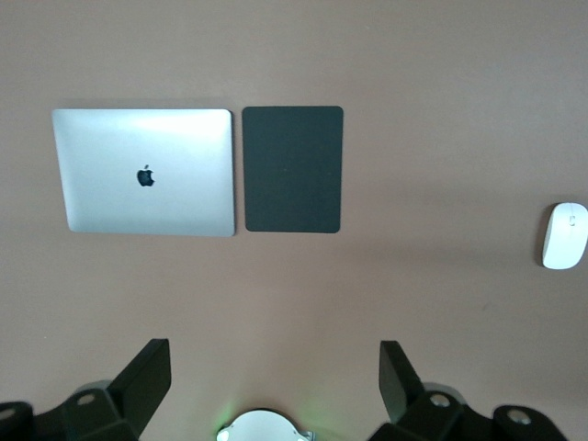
**To fix the centring error on the white mouse at (566, 236), should the camera be rotated left or right?**
right

**In pixel coordinates, is x of the white mouse at (566, 236) minus x of the laptop at (143, 172) negative or positive?**
positive

